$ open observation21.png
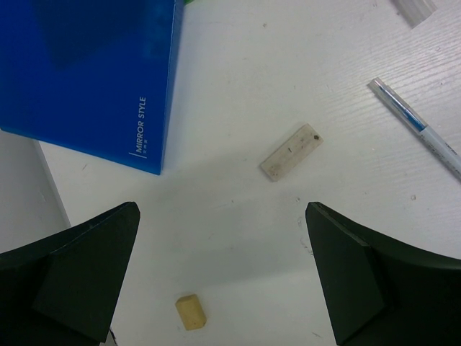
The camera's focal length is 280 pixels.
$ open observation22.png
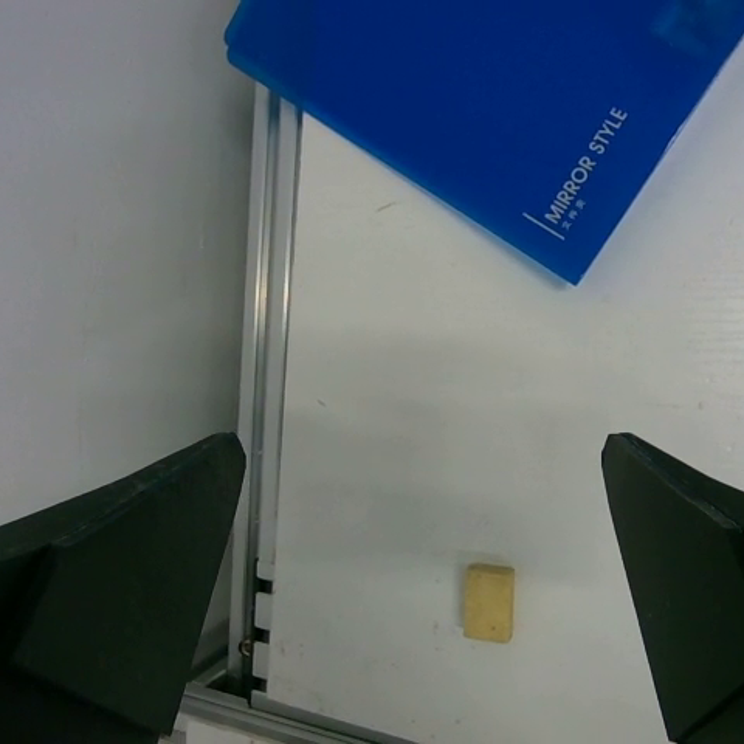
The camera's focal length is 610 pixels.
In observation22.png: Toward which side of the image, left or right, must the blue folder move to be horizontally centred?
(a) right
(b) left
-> b
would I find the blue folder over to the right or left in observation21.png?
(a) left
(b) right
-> a
